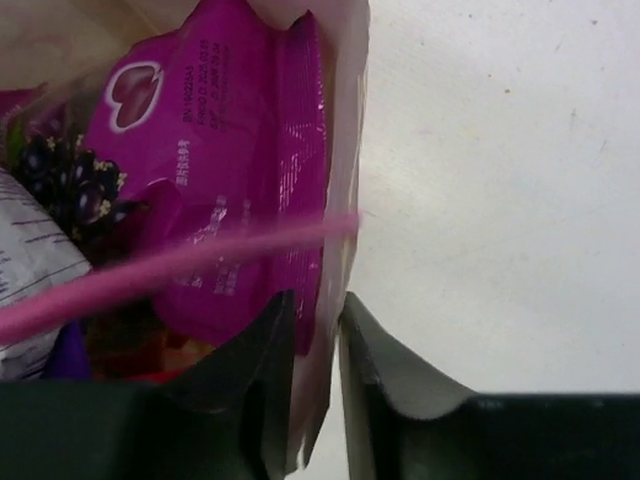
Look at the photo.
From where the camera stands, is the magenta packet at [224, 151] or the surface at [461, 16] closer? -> The magenta packet at [224, 151]
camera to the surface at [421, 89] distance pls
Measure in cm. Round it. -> 40 centimetres
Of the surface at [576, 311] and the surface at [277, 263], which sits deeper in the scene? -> The surface at [576, 311]
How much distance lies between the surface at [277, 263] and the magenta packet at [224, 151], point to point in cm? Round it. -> 4 centimetres
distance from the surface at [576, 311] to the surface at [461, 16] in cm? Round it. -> 29 centimetres
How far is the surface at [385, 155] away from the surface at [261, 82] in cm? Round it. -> 24 centimetres
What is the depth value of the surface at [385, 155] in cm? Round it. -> 40 centimetres
